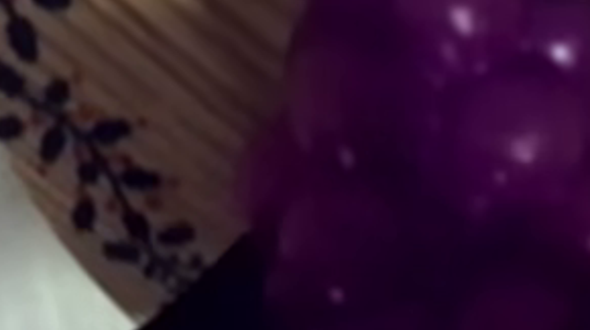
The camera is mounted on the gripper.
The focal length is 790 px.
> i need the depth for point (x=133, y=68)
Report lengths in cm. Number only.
14.5
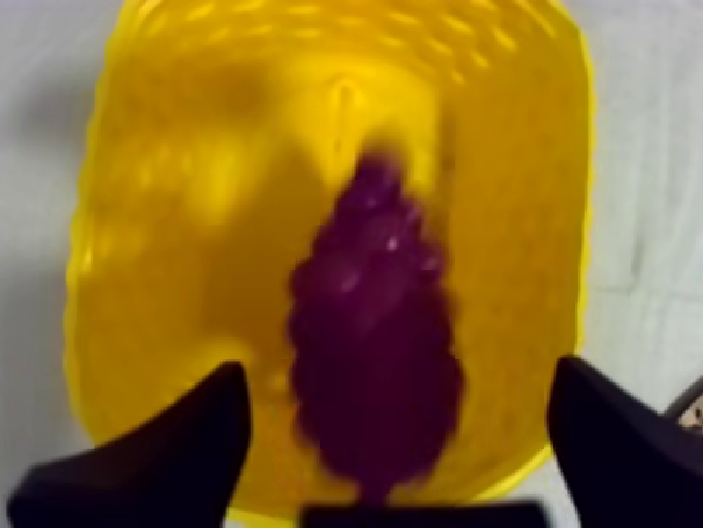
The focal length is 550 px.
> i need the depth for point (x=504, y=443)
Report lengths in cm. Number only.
19.9
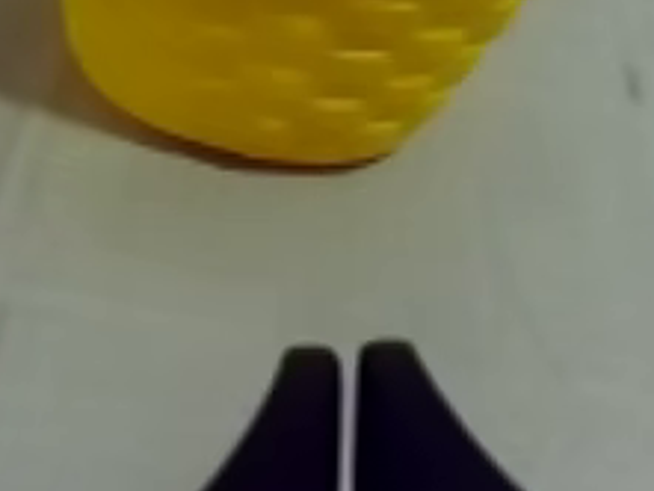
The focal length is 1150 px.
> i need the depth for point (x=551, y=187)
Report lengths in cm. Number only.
46.7
